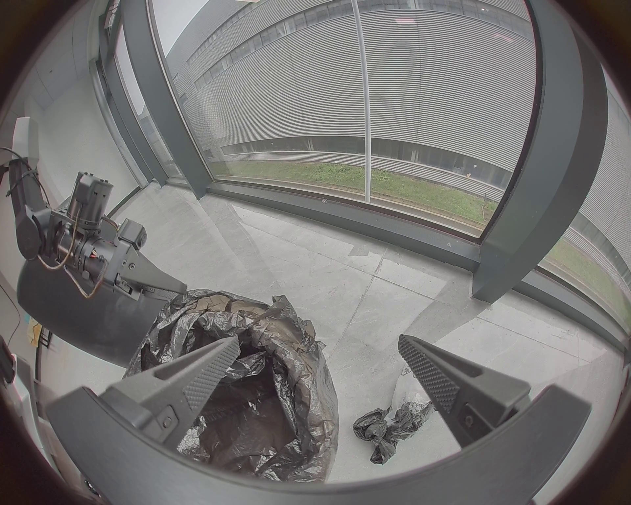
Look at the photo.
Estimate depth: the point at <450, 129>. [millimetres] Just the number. 243
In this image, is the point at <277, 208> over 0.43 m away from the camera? yep
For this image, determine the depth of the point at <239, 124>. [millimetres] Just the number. 530
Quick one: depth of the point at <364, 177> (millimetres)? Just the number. 459
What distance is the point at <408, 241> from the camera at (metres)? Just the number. 0.436
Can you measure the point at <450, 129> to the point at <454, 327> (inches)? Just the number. 16.9
